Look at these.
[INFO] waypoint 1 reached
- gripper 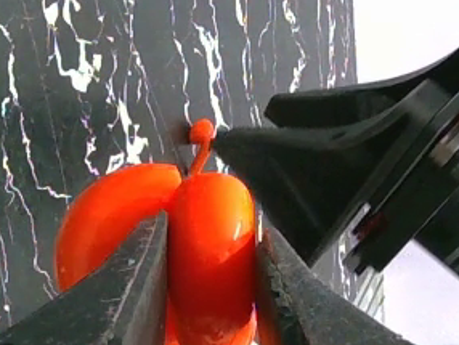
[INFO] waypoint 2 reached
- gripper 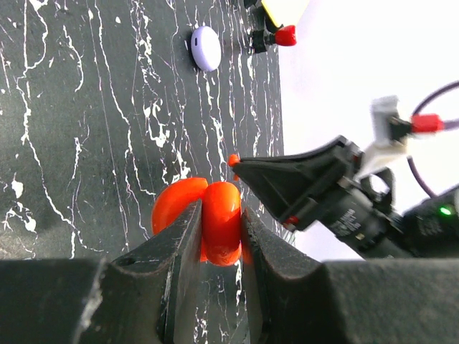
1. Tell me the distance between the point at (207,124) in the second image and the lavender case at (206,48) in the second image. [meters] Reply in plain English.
My estimate is 0.089 m.
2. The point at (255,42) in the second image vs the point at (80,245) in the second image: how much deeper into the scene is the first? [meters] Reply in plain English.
0.334 m more distance.
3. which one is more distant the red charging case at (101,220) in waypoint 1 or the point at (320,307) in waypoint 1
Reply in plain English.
My answer is the red charging case at (101,220) in waypoint 1.
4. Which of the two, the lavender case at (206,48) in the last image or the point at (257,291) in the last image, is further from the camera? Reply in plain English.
The lavender case at (206,48) in the last image sits farther back.
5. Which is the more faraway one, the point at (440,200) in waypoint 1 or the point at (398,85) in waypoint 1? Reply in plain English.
I'd go with the point at (398,85) in waypoint 1.
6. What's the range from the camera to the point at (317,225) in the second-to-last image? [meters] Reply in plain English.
Roughly 0.283 m from the viewpoint.
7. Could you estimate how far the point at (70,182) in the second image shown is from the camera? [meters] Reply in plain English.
It's about 0.180 m away.
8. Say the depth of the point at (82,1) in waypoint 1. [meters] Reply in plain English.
0.265 m, roughly.
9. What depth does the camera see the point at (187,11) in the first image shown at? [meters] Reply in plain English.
Roughly 0.352 m.
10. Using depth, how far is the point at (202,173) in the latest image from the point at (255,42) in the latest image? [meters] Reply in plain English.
I get 0.313 m.
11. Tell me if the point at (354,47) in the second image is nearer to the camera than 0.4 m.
nope
